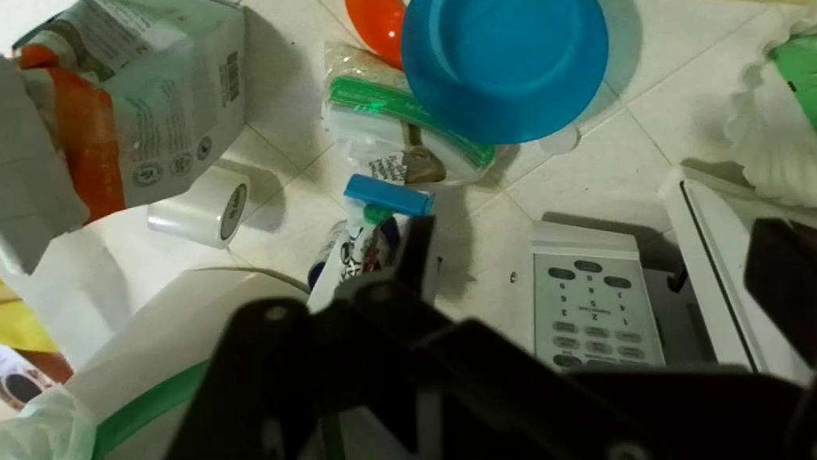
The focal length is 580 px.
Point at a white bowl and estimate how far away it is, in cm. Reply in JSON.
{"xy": [809, 164], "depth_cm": 38.6}
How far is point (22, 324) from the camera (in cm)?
49.4
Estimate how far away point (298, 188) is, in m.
0.45
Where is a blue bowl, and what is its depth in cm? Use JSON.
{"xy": [504, 44], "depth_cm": 37.7}
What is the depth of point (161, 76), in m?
0.31
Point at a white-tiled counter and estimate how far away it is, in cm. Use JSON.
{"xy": [697, 41], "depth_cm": 36.9}
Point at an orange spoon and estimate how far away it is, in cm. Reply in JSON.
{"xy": [376, 18], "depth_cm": 36.4}
